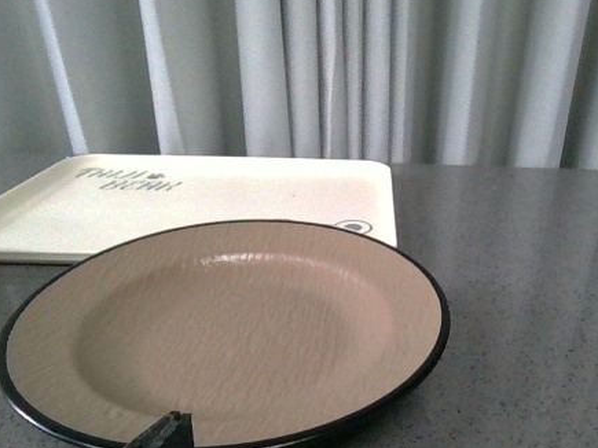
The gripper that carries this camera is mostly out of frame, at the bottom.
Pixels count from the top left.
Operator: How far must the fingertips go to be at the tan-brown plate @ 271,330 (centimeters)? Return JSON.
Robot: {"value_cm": 22.9}
